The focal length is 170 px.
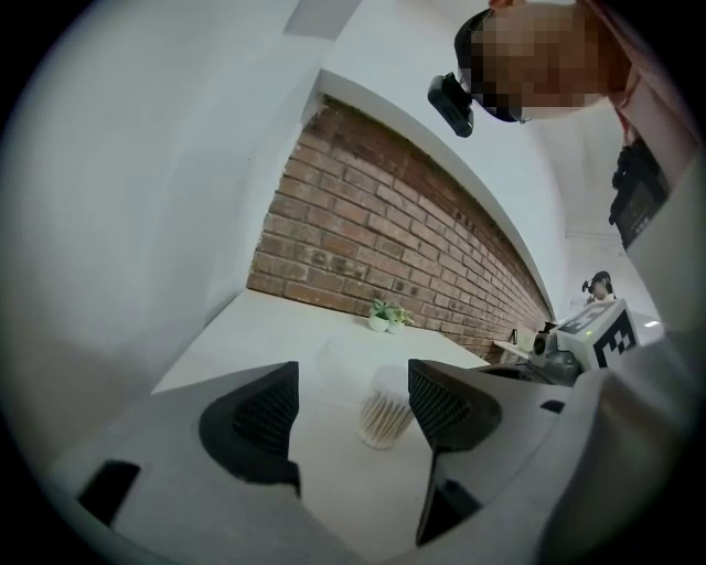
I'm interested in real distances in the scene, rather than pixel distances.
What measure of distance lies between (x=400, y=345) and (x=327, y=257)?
340 mm

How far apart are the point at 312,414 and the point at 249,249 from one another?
1.324 feet

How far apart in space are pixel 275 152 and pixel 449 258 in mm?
768

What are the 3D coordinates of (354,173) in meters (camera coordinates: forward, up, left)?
(0.491, 0.356, -0.005)

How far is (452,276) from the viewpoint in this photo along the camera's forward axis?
2.393 ft

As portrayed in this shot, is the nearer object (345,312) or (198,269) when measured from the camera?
(198,269)

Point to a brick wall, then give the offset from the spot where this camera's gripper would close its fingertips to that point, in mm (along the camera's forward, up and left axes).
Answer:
[364, 243], offset (435, 182, -31)

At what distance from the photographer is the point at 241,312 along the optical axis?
0.997 ft

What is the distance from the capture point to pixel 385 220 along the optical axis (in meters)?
0.56

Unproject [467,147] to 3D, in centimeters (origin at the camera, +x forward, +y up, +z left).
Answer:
(45.3, 51.2, -43.3)

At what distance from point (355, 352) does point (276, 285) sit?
0.30m

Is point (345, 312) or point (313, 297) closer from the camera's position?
point (313, 297)

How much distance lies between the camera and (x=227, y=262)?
29.2 centimetres

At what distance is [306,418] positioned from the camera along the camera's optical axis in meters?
0.14

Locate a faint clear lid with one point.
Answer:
(332, 360)

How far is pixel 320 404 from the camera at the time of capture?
0.17 meters

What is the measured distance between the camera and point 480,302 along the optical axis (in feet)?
2.85

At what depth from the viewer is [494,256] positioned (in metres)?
0.86

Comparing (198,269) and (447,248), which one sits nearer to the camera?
(198,269)
